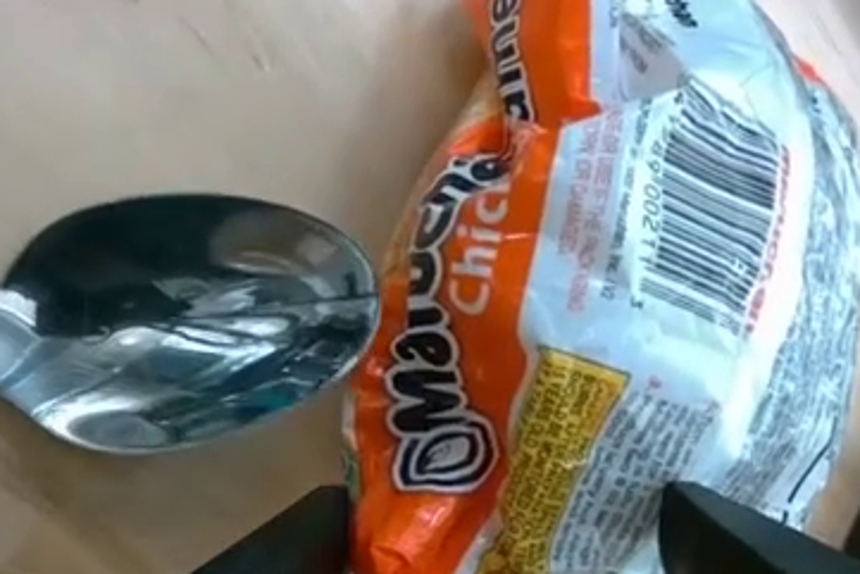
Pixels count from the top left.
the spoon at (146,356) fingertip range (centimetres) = 5.5
